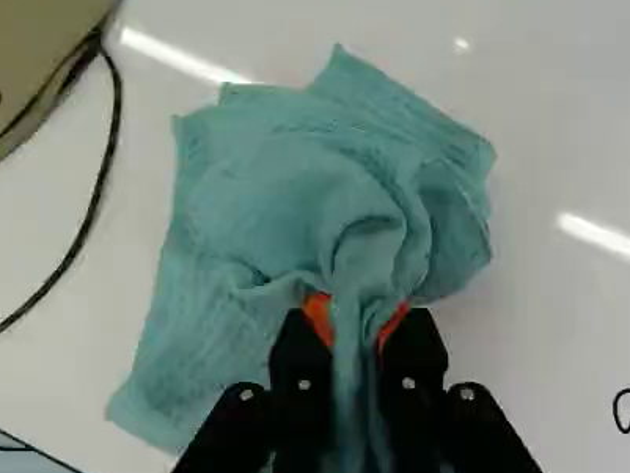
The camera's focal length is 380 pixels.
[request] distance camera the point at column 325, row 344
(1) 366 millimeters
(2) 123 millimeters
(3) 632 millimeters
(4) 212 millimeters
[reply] (2)
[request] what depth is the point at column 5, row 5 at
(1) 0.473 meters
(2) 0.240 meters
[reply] (2)
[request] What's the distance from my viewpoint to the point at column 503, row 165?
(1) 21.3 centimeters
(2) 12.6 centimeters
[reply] (1)
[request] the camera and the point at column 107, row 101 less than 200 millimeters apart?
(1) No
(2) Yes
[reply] (1)
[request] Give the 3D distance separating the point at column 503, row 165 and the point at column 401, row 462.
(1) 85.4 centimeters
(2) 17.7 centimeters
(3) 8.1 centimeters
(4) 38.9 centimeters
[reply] (2)
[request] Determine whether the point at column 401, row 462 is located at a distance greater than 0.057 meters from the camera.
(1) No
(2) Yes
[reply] (2)
